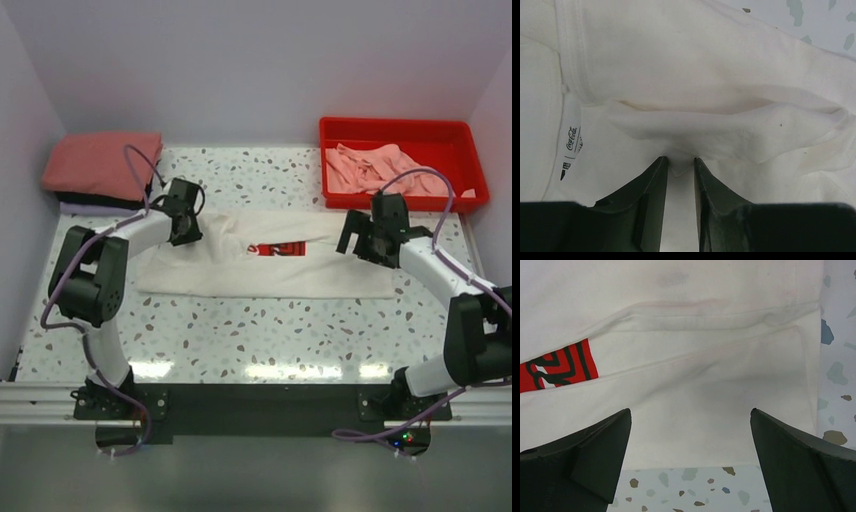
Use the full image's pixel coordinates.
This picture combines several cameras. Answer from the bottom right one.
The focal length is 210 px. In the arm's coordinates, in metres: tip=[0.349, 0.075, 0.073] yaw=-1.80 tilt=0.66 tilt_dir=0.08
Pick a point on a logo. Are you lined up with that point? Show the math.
Logo: at (556, 367)
Where the gripper would land if lowered straight down: (705, 392)
Offset right in the image ≈ -0.173 m
Offset up in the image ≈ 0.019 m
Image right, in the arm's axes = (cos(yaw), sin(yaw)) = (cos(-1.80), sin(-1.80)) = (-0.227, -0.974)
Image up, in the arm's axes = (-sin(yaw), cos(yaw)) = (0.974, -0.227)
Move = offset right × image right + offset up × image up = -0.173 × (-0.227, -0.974) + 0.019 × (0.974, -0.227) = (0.058, 0.164) m
Target = tip + move = (0.349, 0.075) + (0.058, 0.164) = (0.407, 0.239) m
Length of the move = √(0.058² + 0.164²) = 0.174 m
Lined up (within 0.02 m)? 0.174 ≥ 0.02, so no
